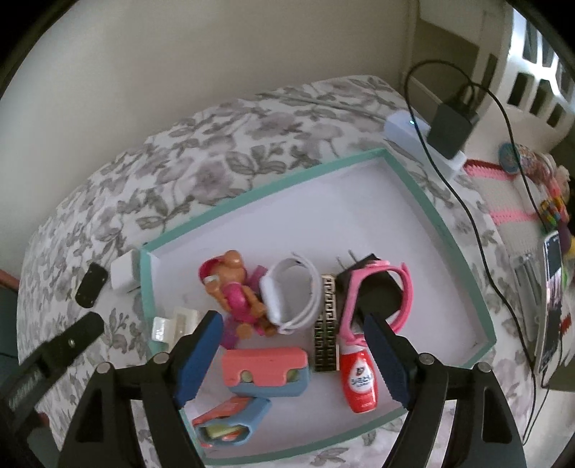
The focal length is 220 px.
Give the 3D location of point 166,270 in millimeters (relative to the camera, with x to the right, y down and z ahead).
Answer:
(-141, 19, 221)

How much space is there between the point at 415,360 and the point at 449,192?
23.6 centimetres

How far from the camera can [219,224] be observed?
22.4 centimetres

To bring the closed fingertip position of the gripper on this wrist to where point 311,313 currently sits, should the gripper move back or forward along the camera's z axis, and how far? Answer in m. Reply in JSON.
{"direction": "forward", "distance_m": 0.022}

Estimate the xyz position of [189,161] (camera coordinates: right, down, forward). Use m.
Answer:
(-0.150, -0.137, 0.283)

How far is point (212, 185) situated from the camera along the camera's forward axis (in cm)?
25.6

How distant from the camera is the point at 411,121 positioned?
222 millimetres

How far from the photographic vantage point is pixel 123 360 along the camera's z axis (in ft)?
0.624

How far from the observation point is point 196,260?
0.719 feet

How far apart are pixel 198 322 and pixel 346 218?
16.8 centimetres

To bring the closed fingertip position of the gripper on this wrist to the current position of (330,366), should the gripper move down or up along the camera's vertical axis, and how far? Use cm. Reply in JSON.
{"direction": "down", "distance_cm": 5.1}

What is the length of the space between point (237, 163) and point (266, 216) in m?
0.094

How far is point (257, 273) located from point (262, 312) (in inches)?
1.99

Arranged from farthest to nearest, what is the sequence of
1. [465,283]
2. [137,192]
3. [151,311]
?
[137,192], [151,311], [465,283]

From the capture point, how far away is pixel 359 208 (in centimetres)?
21.6

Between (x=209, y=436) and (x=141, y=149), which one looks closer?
(x=209, y=436)

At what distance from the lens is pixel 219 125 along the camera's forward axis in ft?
1.004

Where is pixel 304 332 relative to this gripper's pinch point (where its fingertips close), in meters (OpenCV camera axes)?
(0.010, 0.031, 0.052)

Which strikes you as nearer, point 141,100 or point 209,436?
point 209,436

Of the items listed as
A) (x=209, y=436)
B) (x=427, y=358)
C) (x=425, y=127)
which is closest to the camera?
(x=427, y=358)

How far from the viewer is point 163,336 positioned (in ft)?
0.551

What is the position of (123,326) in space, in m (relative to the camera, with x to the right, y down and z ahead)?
(-0.209, 0.091, 0.206)

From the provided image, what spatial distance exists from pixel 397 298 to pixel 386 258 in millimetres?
52

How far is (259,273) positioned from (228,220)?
7.3 centimetres

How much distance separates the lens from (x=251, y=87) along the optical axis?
35.0cm

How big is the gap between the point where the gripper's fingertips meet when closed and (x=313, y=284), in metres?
0.036

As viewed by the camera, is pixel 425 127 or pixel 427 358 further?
pixel 425 127
